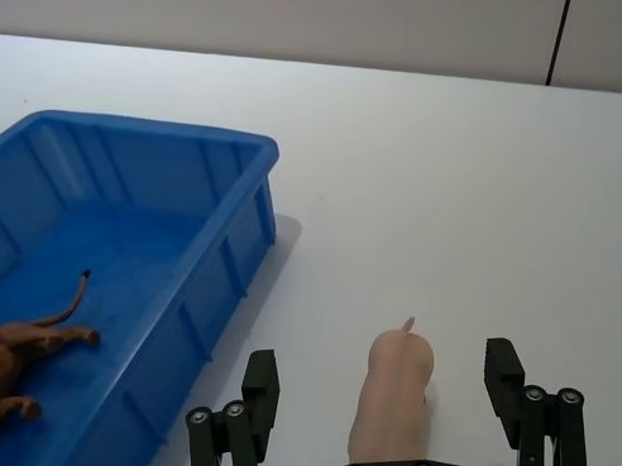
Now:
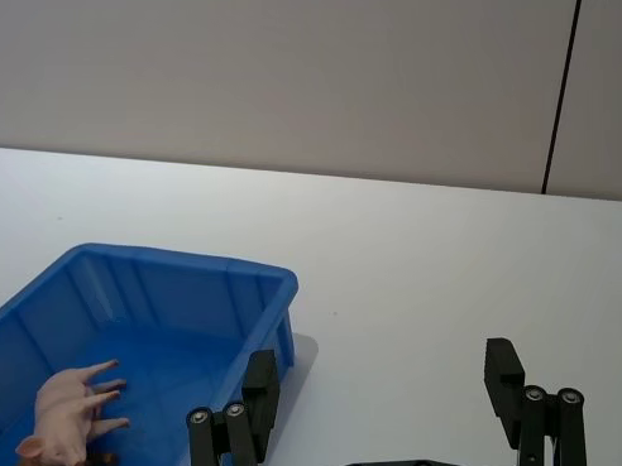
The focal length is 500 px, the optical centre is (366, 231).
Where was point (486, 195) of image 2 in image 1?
[486, 84]
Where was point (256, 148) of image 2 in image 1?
[238, 32]
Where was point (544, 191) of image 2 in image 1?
[548, 82]
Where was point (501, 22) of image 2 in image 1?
out of view
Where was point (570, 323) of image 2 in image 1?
[569, 211]
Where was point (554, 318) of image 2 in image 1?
[552, 206]
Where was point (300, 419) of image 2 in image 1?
[280, 296]
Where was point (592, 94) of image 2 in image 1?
out of view
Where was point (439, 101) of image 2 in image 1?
out of view
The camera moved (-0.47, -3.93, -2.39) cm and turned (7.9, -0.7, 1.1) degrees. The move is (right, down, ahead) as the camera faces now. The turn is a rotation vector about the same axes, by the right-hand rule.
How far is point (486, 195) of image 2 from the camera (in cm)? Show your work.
Same point in image 1: (486, 84)
Lens distortion: small
With the camera's turn undone = (486, 84) rotated by (-7.9, 0.7, -1.1) degrees = (487, 154)
Disparity in y = 154 - 195 = -41 px
Pixels from centre = 154 - 231 = -77 px
Depth = (focal length * move down - pixels from centre * move ahead) / disparity = (500 * (-3.93) - (-77) * (-2.39)) / (-41) = (-1965 - 184.03) / (-41) = -2149.03 / (-41) = 52.4 cm
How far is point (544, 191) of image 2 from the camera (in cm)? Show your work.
Same point in image 1: (548, 82)
Lens distortion: small
With the camera's turn undone = (548, 82) rotated by (-7.9, 0.7, -1.1) degrees = (547, 151)
Disparity in y = 151 - 191 = -40 px
Pixels from centre = 151 - 231 = -80 px
Depth = (focal length * move down - pixels from centre * move ahead) / disparity = (500 * (-3.93) - (-80) * (-2.39)) / (-40) = (-1965 - 191.2) / (-40) = -2156.2 / (-40) = 53.9 cm
